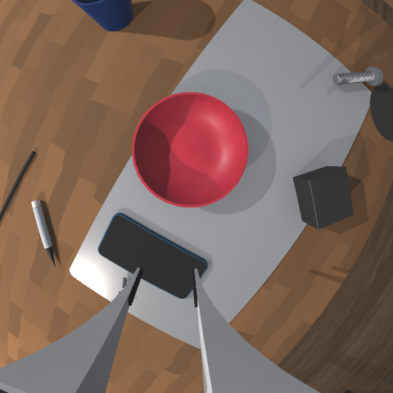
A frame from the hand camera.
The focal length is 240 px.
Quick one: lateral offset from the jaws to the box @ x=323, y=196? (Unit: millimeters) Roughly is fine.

Right 175 mm

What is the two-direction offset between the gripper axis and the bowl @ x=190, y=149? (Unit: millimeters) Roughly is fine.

Right 20 mm / up 90 mm

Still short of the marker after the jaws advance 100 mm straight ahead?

Yes

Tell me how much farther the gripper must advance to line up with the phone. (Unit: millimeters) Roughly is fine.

142 mm

